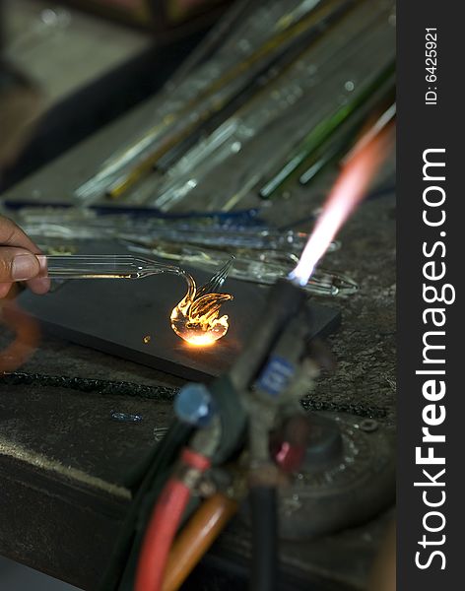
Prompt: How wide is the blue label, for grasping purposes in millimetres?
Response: 13 mm

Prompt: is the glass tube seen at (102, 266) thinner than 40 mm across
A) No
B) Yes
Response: B

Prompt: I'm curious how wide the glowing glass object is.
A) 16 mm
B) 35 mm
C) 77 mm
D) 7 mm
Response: B

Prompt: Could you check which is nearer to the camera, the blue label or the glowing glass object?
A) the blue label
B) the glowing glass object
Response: A

